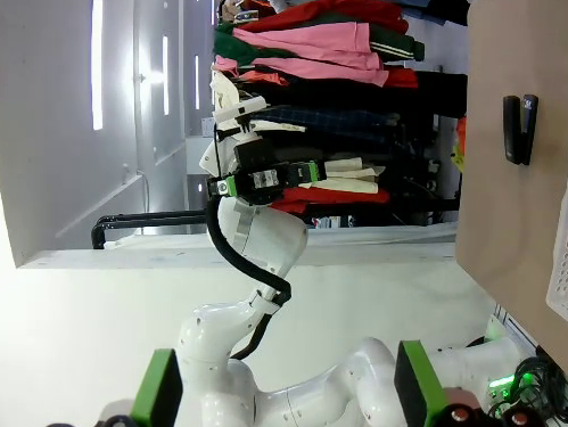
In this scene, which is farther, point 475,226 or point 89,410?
point 89,410

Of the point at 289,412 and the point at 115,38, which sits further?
the point at 115,38

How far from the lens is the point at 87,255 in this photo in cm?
205.2

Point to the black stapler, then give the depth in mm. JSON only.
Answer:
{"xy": [519, 129], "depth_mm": 597}

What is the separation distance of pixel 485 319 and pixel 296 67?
164.9 cm

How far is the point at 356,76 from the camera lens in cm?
166.3

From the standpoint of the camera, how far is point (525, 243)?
634mm

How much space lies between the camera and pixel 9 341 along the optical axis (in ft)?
6.292

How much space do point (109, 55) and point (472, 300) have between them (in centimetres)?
336.8

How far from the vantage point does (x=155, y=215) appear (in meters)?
2.112

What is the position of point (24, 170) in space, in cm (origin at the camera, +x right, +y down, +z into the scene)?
(-142.4, -25.4, 196.2)

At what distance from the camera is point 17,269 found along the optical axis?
181.3 cm

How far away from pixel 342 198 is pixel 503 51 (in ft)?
4.763

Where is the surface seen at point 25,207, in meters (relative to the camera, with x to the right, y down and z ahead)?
(-1.415, -0.047, 1.967)

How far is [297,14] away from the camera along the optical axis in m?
1.659

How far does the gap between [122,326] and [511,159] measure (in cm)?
185.3

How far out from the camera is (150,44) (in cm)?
449.5

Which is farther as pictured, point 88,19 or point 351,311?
point 88,19
